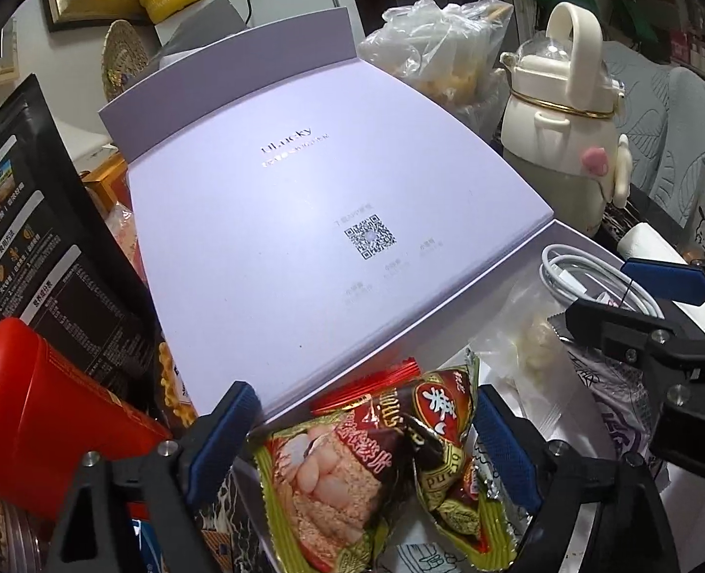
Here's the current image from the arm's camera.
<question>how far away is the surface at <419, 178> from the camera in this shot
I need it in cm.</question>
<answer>around 15.7 cm</answer>
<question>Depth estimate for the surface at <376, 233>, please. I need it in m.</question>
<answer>around 0.144 m</answer>
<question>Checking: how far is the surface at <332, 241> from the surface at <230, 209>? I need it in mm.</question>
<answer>around 61 mm</answer>
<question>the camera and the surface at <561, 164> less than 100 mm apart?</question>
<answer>no</answer>
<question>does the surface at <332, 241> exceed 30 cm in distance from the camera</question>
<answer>no</answer>
